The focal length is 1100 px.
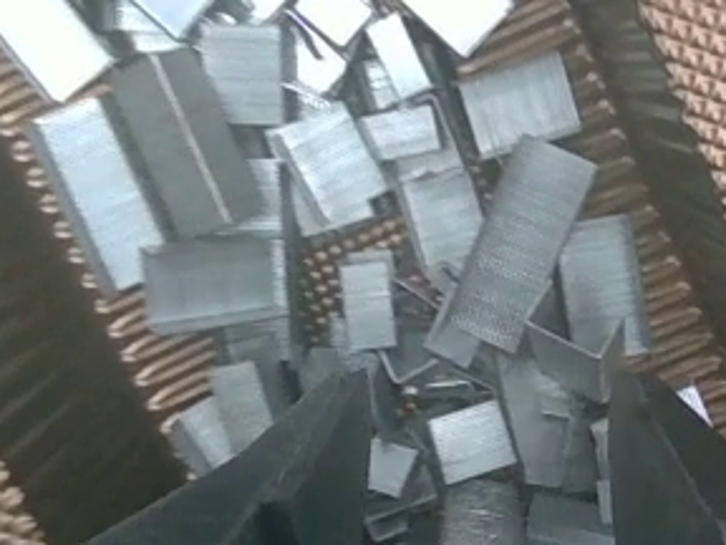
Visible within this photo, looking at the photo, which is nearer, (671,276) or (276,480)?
(276,480)

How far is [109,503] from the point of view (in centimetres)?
16.2

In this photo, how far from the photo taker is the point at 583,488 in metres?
0.184

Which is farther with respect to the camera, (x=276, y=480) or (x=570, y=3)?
(x=570, y=3)

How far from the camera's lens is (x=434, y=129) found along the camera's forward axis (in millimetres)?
168

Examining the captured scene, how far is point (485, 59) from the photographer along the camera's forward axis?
167 millimetres

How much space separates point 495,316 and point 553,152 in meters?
0.028

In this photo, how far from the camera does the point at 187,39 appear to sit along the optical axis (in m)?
0.171

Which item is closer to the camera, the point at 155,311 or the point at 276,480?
the point at 276,480

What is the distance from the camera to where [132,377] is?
17.9cm

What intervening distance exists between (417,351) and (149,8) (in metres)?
0.067

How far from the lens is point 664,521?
4.10 inches

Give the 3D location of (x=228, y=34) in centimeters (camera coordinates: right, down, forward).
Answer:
(-2.0, -3.6, 16.7)

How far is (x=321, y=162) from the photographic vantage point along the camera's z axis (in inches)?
6.67

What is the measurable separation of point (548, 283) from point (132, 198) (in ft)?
0.216

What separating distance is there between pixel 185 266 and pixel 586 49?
0.070 m

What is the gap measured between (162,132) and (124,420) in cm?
4.4

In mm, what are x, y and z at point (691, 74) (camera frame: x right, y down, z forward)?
(39, -23, 124)

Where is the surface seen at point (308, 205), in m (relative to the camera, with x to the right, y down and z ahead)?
(-0.008, -0.010, 0.172)

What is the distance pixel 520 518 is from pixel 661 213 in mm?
57

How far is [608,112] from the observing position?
0.167 m
